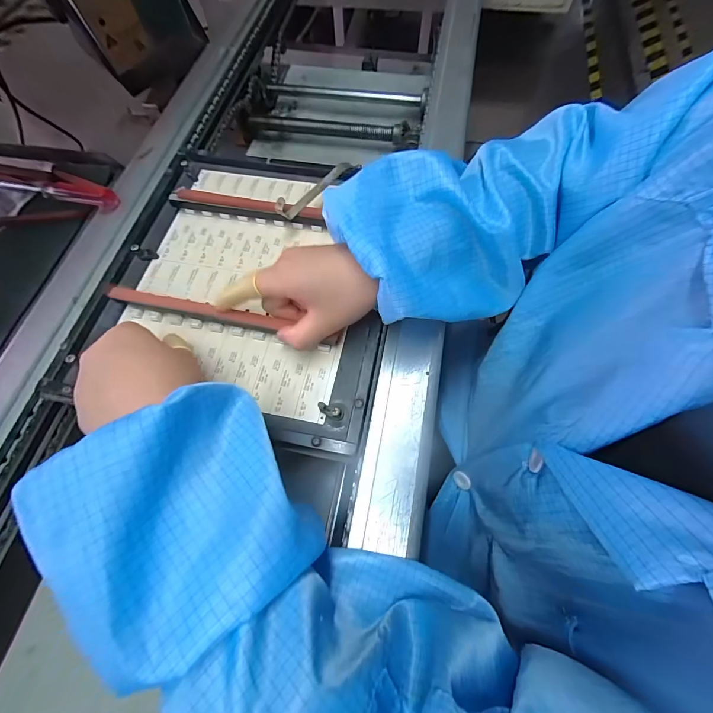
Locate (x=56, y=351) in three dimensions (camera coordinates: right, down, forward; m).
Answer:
(-0.260, -0.004, 0.298)

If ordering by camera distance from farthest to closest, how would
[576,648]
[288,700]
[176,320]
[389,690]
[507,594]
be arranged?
[176,320] > [507,594] > [576,648] > [389,690] > [288,700]

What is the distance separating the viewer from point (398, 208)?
0.260m

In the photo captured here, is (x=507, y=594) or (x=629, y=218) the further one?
(x=507, y=594)

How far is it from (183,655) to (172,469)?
0.073m

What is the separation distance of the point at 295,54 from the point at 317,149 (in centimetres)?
63.2

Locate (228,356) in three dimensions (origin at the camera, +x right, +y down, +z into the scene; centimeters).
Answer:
(-11.3, 0.0, 30.4)

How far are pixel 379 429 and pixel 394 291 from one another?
10.7 cm

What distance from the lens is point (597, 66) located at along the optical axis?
1616mm

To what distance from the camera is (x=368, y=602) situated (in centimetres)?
21.5

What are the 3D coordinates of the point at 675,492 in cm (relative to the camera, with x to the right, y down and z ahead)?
(13.7, 5.8, 14.8)

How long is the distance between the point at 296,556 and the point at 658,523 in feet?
0.523

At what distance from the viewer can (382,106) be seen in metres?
0.580

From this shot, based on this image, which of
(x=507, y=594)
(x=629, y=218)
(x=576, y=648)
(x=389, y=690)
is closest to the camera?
(x=389, y=690)

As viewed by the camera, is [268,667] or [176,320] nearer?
[268,667]

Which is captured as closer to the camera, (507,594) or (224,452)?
(224,452)

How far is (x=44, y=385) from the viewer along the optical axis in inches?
11.25

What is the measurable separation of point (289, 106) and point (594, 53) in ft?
6.371

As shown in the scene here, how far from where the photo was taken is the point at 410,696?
166mm

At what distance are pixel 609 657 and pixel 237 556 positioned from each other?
0.188 metres

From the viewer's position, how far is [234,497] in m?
0.173

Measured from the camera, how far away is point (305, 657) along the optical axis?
14.3 cm

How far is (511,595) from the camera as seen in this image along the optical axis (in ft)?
0.882
